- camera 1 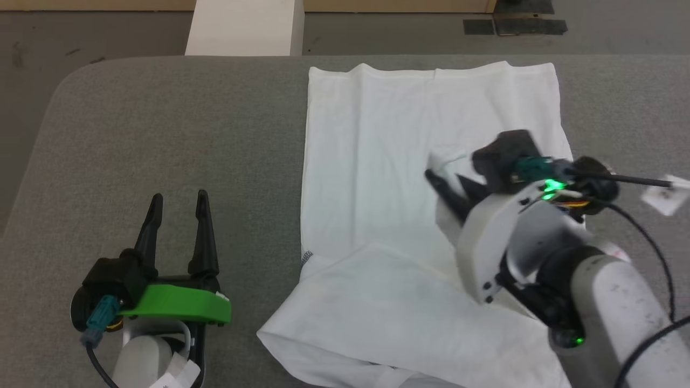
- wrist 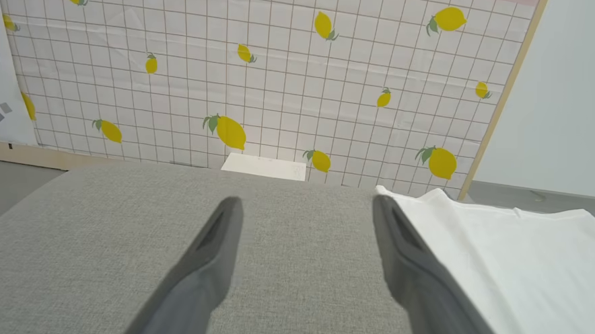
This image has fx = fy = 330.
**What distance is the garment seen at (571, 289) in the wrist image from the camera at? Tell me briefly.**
It's 28.8 cm away.

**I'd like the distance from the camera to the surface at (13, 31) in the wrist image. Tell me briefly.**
The depth is 81.1 cm.

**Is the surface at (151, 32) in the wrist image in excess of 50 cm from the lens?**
Yes

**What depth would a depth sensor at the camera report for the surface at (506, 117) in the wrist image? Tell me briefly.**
About 102.3 cm.

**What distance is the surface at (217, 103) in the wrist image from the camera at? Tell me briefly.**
Estimated at 87.9 cm.

